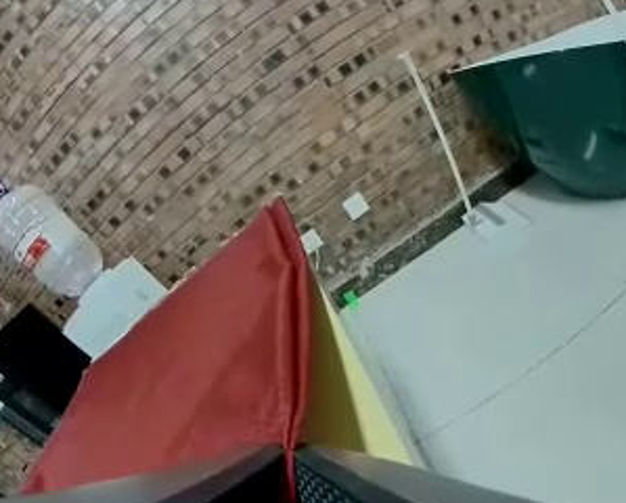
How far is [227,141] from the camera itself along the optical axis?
1.20 metres

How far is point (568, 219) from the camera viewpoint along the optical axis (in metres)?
1.09

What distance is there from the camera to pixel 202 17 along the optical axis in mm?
1019

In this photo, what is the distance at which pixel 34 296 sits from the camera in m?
1.25

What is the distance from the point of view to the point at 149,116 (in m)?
1.11

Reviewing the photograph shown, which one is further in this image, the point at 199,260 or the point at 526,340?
the point at 199,260

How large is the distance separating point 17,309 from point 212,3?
1690 mm

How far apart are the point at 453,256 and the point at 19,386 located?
1.98 m

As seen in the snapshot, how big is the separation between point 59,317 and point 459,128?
83.25 inches

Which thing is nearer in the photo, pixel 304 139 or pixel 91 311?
pixel 91 311

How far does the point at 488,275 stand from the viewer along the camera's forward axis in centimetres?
114.5

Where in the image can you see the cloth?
[220, 361]

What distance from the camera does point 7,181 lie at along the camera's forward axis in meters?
1.05

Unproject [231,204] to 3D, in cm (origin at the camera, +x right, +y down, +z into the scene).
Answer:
(-33.6, -19.9, 129.2)

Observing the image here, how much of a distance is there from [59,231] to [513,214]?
5.820 ft

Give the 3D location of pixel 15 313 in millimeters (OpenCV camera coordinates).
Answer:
(-1527, 276, 1229)

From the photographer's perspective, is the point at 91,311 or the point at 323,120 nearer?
the point at 91,311

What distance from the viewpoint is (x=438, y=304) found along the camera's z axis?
1188 mm
